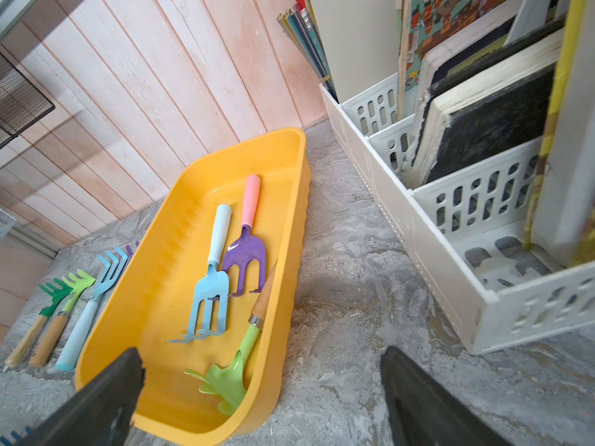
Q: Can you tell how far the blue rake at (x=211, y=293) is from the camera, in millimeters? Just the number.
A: 320
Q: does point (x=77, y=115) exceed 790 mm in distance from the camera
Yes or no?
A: No
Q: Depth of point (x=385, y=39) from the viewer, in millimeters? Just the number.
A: 283
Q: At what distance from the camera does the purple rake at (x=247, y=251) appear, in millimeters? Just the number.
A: 336
